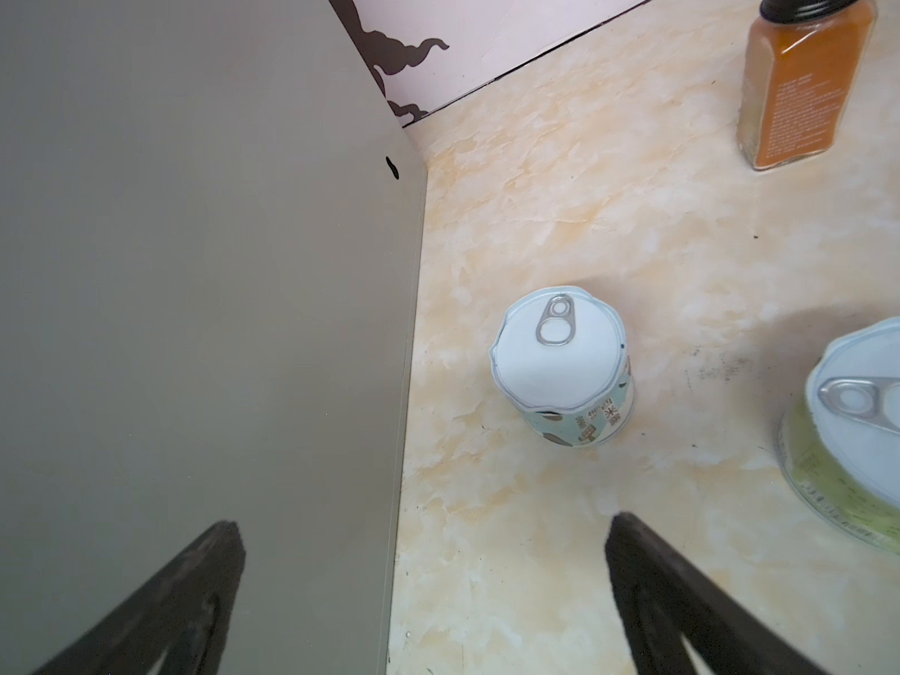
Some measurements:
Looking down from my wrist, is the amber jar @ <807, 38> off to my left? no
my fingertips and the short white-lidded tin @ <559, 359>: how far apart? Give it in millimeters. 142 millimeters
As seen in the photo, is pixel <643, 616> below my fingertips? yes
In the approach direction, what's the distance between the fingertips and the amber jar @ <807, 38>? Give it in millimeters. 178 millimeters
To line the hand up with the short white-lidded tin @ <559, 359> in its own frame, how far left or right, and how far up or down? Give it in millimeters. right 78 millimeters; down 25 millimeters
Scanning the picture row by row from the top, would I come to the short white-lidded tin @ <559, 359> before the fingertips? yes
